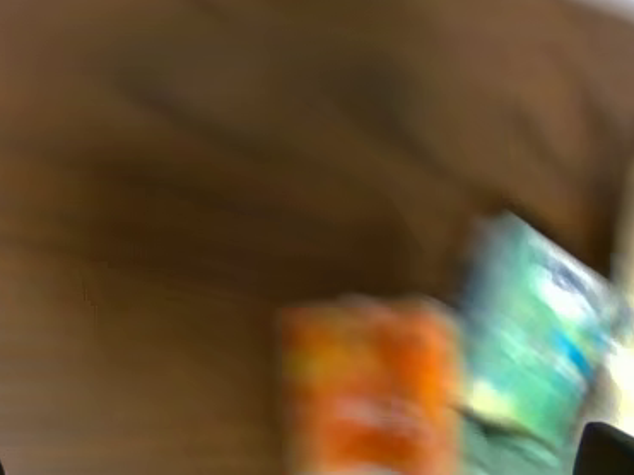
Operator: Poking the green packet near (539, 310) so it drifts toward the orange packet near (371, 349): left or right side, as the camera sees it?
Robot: right
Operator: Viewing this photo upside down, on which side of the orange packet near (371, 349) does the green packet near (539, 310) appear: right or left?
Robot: left
